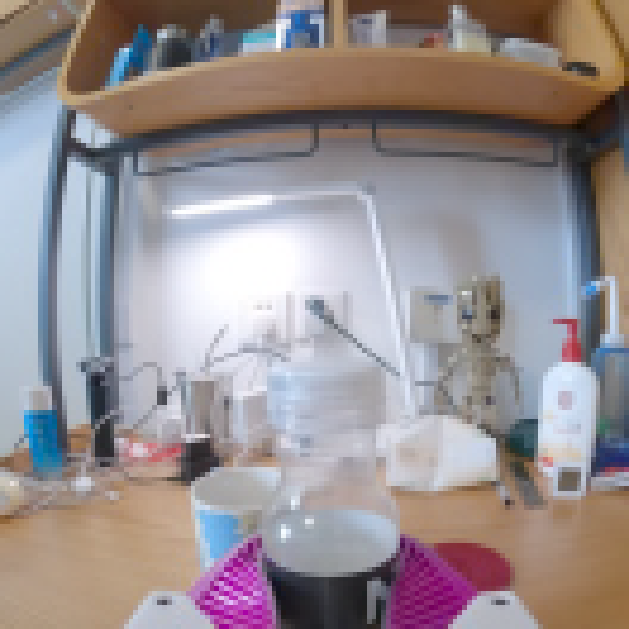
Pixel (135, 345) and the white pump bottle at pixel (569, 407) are 70.8 centimetres apart.
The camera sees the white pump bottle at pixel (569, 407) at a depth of 42.0 centimetres.
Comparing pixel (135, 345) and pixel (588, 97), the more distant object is pixel (135, 345).
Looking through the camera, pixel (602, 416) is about 55.0 centimetres away.
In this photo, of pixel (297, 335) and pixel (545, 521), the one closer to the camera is pixel (545, 521).
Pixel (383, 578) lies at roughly 10.1 centimetres from the camera.
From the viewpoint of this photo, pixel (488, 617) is 7.2 centimetres away.
